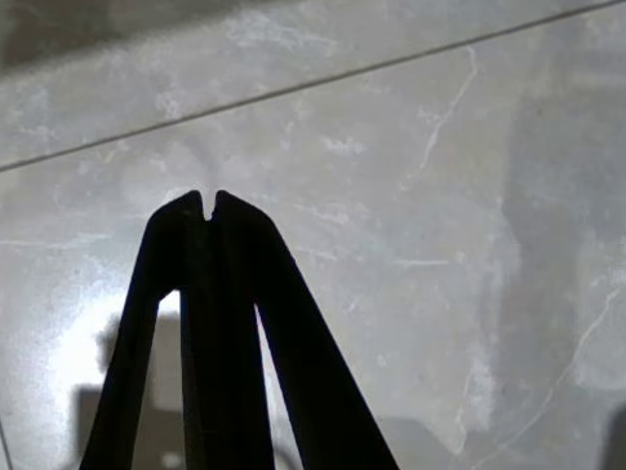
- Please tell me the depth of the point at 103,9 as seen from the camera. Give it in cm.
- 68.2 cm.
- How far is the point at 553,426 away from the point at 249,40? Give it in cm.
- 38.4 cm.
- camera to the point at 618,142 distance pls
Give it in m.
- 0.745 m.
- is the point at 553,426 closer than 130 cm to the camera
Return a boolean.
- True
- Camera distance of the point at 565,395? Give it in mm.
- 699 mm.
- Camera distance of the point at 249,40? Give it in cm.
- 70.1 cm.
